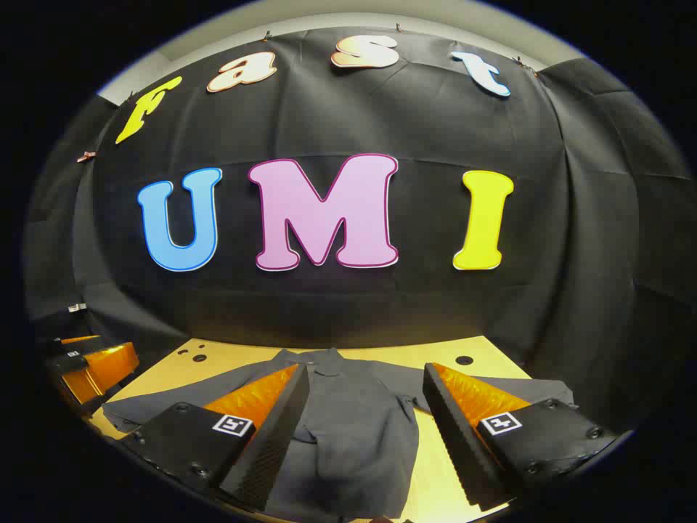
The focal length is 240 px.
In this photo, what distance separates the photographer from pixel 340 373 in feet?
1.868

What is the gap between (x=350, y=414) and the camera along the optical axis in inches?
15.67

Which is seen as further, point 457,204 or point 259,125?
point 457,204

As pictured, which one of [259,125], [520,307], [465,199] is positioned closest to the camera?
[259,125]

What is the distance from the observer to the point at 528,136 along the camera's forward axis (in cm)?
49.0

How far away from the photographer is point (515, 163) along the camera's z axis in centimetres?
52.1

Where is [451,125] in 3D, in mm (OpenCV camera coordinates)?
(272, -423, 483)

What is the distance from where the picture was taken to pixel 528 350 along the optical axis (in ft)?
2.262

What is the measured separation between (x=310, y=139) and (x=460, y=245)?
0.505 m

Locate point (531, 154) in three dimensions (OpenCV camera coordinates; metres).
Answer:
(0.593, -0.412, 0.511)

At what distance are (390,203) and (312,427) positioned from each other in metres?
0.600

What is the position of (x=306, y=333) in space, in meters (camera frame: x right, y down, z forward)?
(-0.130, 0.245, 0.660)

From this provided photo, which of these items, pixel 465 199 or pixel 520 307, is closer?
pixel 465 199

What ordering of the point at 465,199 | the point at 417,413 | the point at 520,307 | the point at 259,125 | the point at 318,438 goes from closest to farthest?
the point at 318,438, the point at 417,413, the point at 259,125, the point at 465,199, the point at 520,307

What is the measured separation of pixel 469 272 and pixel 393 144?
454 millimetres

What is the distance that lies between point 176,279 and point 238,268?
231 millimetres

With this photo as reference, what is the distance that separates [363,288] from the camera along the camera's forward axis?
0.616 m

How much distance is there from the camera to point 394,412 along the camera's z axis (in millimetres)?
393

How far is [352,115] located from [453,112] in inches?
11.15

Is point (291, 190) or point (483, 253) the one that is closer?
point (291, 190)

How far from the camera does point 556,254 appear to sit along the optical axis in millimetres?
603

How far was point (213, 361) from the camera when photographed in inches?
22.27

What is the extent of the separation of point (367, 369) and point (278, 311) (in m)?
0.311
